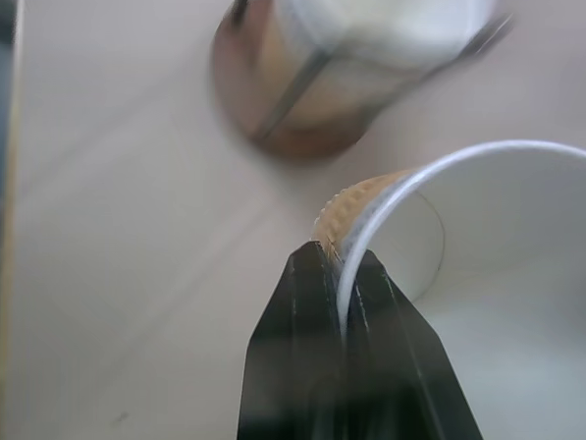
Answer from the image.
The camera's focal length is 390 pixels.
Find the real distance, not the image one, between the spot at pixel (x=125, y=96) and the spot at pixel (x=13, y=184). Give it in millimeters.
approx 73 millimeters
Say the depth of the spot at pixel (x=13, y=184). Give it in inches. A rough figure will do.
Its depth is about 8 inches.
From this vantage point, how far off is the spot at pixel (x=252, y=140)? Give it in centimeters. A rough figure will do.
Its depth is about 23 centimeters.
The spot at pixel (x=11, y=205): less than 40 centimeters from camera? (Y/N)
Y
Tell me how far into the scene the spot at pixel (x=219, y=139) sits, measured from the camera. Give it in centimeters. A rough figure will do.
It's 22 centimeters away.
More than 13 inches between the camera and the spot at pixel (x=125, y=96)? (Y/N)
N
